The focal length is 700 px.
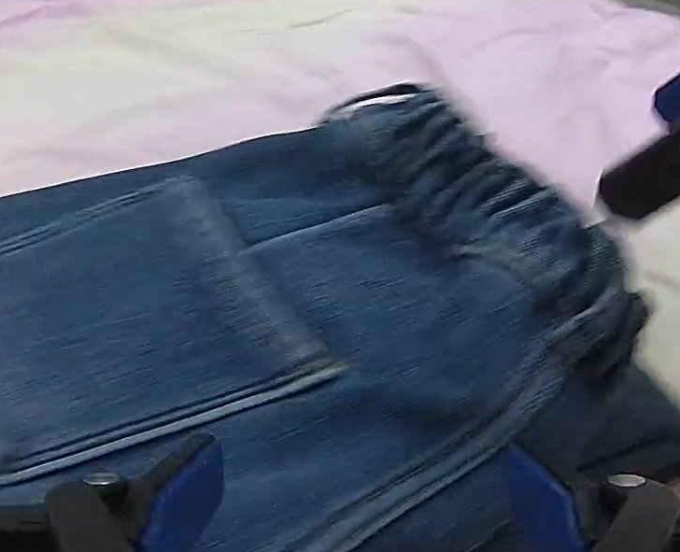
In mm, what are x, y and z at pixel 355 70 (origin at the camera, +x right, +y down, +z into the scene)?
(12, -161, 530)

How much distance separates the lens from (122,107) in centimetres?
49.7

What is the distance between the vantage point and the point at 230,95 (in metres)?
0.507

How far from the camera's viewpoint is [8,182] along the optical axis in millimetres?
430

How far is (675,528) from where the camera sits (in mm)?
83

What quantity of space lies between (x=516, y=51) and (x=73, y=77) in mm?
369

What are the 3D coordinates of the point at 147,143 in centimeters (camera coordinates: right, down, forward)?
(-13.3, -9.1, 46.0)

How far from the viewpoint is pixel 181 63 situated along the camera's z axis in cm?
54.8

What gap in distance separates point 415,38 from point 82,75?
28.1 cm

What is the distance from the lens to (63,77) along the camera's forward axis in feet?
1.751

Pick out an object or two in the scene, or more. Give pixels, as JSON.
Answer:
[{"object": "pants", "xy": [211, 370]}]

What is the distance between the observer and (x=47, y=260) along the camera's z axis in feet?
0.837

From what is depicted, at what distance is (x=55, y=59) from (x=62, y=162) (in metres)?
0.172

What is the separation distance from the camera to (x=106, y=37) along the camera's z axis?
23.05 inches

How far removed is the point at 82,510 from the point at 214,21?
1.916 ft
